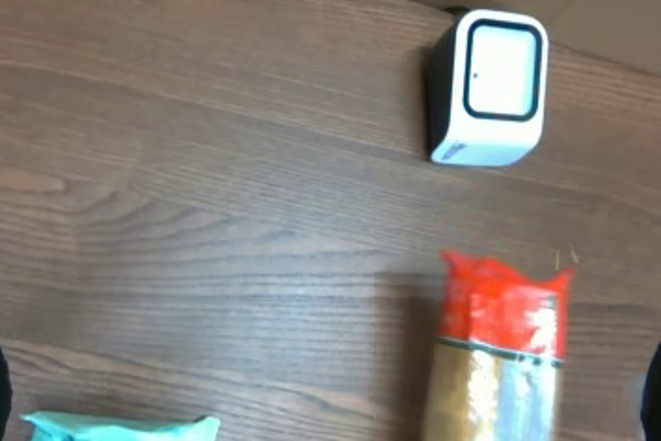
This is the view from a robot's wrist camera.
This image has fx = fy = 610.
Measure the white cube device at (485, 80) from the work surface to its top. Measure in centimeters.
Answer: Its top is 9.1 centimetres up.
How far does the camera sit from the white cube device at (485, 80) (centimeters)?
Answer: Somewhere near 51.7 centimetres.
